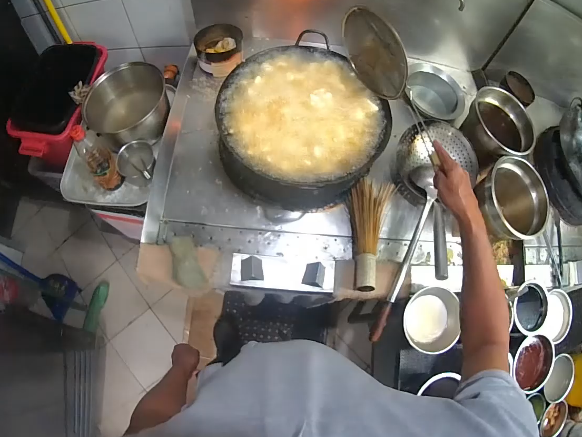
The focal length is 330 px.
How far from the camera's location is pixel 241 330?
1.404 metres

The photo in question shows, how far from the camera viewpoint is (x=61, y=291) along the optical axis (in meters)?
1.281

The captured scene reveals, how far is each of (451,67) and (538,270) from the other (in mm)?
826

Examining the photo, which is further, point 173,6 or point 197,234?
point 173,6

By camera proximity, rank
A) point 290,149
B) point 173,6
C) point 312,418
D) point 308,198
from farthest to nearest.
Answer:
1. point 173,6
2. point 308,198
3. point 290,149
4. point 312,418

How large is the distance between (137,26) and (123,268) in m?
1.106

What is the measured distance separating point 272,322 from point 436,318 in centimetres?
81.9

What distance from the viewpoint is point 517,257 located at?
2.686 feet

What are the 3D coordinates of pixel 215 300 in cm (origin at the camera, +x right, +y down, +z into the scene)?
(-34.1, 37.7, 141.5)

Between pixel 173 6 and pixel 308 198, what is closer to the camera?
pixel 308 198

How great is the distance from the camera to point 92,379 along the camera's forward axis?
110.7 centimetres

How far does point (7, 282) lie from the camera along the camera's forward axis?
3.504ft

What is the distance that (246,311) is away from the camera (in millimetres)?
1419

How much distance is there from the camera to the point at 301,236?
873mm

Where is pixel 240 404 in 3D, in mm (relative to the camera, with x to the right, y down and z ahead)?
(-53, 200, 302)

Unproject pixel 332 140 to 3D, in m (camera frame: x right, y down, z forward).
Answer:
(0.097, -0.182, 0.740)

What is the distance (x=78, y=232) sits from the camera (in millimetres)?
1460

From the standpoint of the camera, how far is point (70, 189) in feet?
2.772

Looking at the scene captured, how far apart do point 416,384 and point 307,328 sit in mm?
722

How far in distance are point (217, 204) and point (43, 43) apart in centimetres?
114.3

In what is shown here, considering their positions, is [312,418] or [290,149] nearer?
[312,418]

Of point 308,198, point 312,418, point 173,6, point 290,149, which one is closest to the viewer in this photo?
point 312,418

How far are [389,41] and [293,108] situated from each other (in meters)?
0.282
